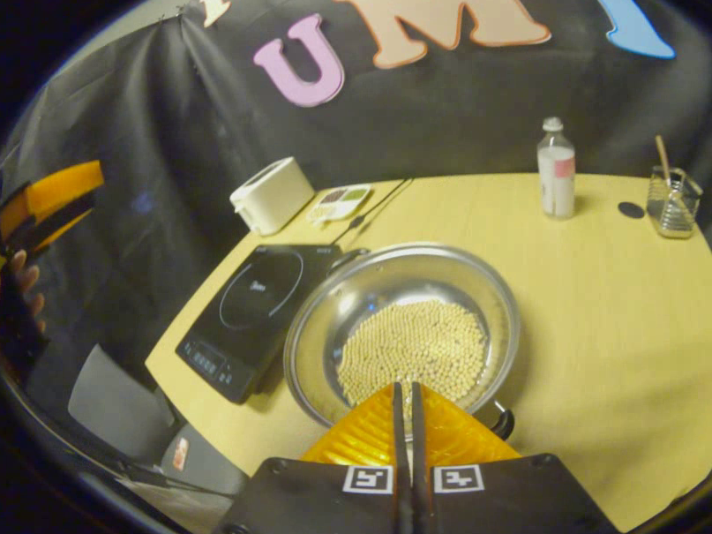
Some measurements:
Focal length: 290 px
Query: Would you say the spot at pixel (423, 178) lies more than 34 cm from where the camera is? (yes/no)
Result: Yes.
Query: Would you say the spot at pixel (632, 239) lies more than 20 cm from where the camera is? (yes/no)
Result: Yes.
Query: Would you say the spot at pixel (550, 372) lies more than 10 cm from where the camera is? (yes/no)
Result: Yes.
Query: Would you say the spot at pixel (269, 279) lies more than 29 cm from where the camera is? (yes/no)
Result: Yes.
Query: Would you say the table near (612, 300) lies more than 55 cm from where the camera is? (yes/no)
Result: No.
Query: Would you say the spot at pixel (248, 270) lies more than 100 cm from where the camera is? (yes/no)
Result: No.
